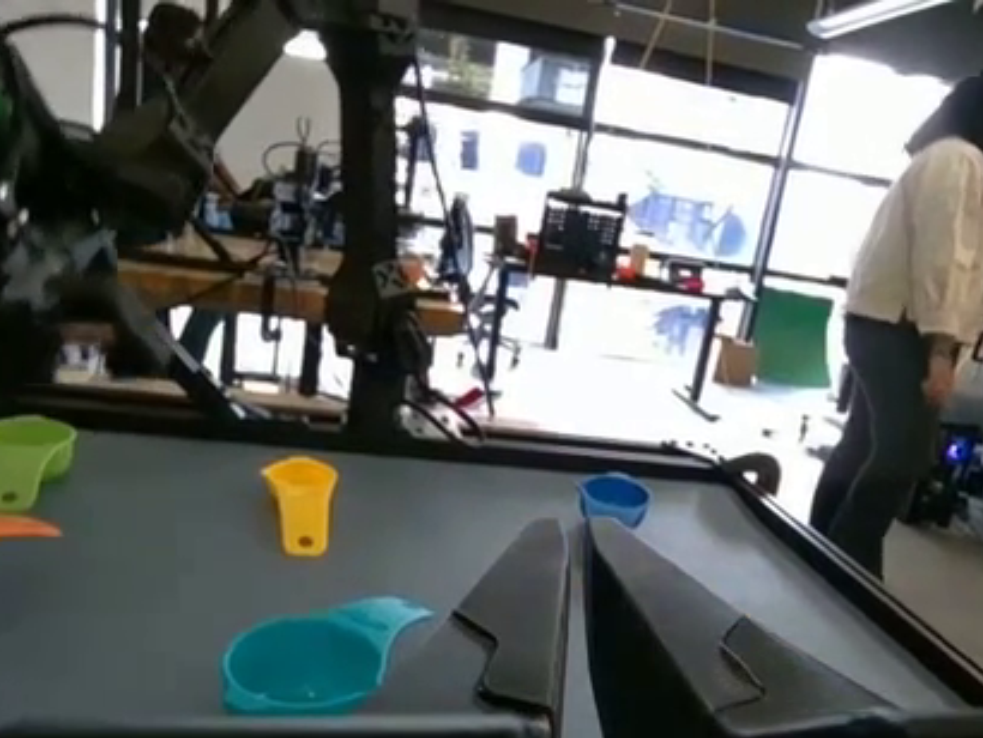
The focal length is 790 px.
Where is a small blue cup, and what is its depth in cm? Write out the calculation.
Pixel: (612, 494)
Opposite edges: (578, 488), (648, 507)
Size in pixels = √((648 - 578)² + (507 - 488)²) = 73 px
Physical size ≈ 6.0 cm
Distance from the camera = focal length · physical size / size in pixels = 790 · 6.0 / 73 = 64.9 cm
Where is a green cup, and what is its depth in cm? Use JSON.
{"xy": [22, 444], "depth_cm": 60.8}
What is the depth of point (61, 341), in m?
0.43
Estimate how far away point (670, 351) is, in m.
4.55
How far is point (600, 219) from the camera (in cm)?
398.0
